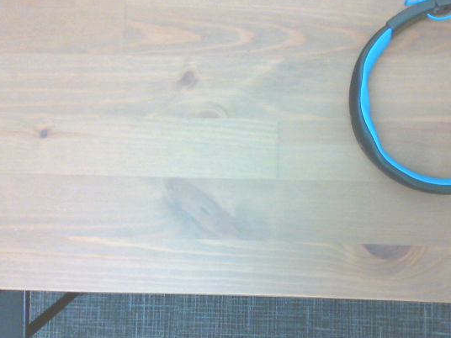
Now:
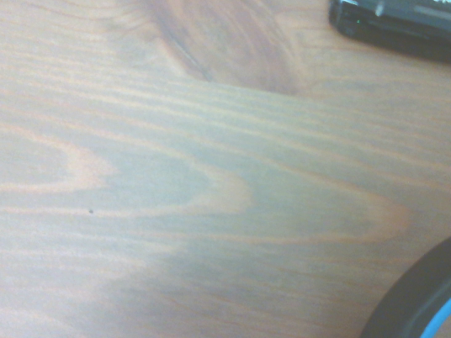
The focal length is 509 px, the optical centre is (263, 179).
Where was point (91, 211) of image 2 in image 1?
[248, 50]
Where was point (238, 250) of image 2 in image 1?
[303, 58]
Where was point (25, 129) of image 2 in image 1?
[222, 24]
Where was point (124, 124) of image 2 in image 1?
[256, 17]
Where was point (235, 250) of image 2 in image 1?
[302, 58]
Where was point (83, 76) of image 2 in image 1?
[240, 2]
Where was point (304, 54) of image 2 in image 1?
out of view
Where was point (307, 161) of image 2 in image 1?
[325, 21]
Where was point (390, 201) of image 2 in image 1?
[359, 32]
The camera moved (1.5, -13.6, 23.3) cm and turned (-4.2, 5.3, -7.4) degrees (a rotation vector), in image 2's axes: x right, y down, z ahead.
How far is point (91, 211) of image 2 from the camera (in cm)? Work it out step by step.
In image 1: (248, 50)
Lens distortion: small
With the camera's turn undone = (248, 50) rotated by (4.2, -5.3, 7.4) degrees = (220, 5)
Disparity in y = 5 − 211 = -206 px
Pixels from centre = 5 − 179 = -174 px
Depth = (focal length × move down − pixels from centre × move ahead) / disparity = (509 × (-13.6) − (-174) × 23.3) / (-206) = (-6922.4 − (-4054.2)) / (-206) = -2868.2 / (-206) = 13.9 cm
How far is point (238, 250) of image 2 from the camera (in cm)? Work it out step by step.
In image 1: (303, 58)
Lens distortion: small
With the camera's turn undone = (303, 58) rotated by (4.2, -5.3, 7.4) degrees = (274, 22)
Disparity in y = 22 − 250 = -228 px
Pixels from centre = 22 − 179 = -157 px
Depth = (focal length × move down − pixels from centre × move ahead) / disparity = (509 × (-13.6) − (-157) × 23.3) / (-228) = (-6922.4 − (-3658.1)) / (-228) = -3264.3 / (-228) = 14.3 cm
